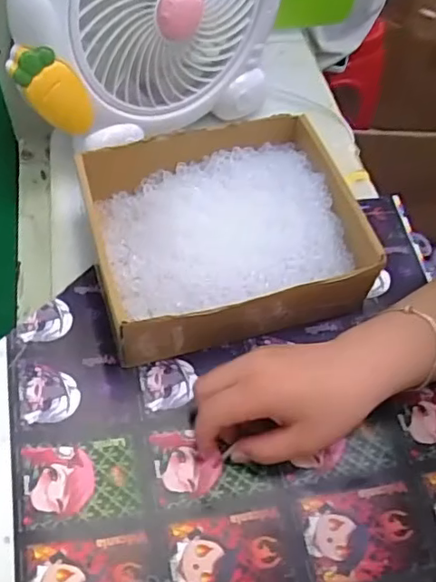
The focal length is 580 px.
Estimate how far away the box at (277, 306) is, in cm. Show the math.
Opposite edges: (99, 281), (367, 219)
Real span ≈ 22.7 cm
Span in the image = √((367 - 99)² + (281 - 219)²) = 275 px
Depth = focal length · real span / span in the image = 580 · 22.7 / 275 = 47.9 cm
